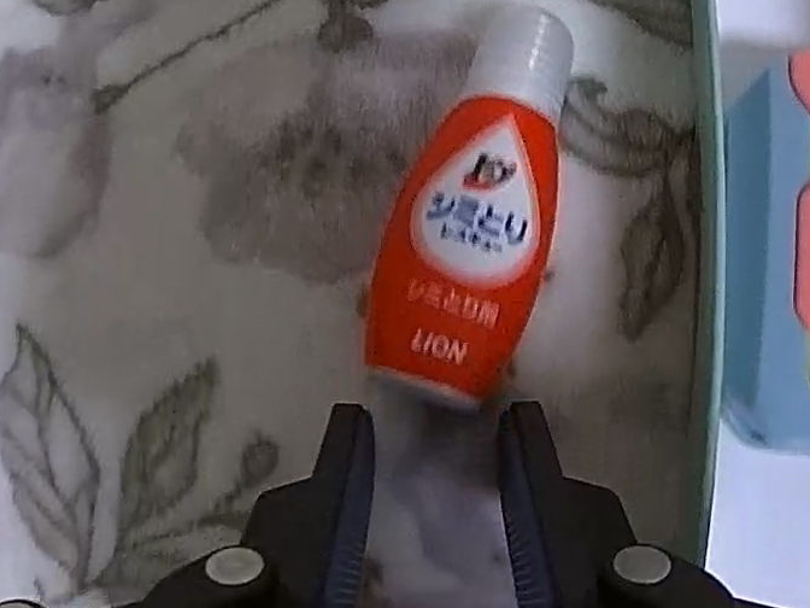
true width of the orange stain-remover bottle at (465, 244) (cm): 2.5
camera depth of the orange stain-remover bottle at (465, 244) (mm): 116
